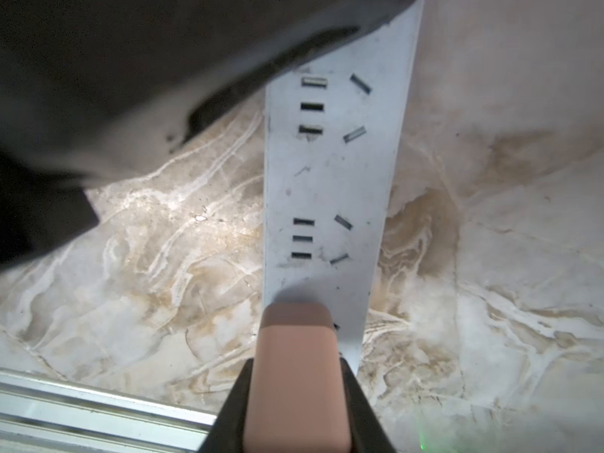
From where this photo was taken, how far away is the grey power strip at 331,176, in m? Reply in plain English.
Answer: The estimated depth of the grey power strip at 331,176 from the camera is 0.094 meters.
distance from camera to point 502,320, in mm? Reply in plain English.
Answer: The z-distance from the camera to point 502,320 is 144 millimeters.
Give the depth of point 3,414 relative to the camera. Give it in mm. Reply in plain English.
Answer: The z-distance from the camera to point 3,414 is 173 millimeters.
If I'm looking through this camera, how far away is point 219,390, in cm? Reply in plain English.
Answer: Along the camera's viewing axis, point 219,390 is 16.4 centimeters out.
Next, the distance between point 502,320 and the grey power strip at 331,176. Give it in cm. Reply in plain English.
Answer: A string stretched from point 502,320 to the grey power strip at 331,176 would measure 13.0 centimeters.
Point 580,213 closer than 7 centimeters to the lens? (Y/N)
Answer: N
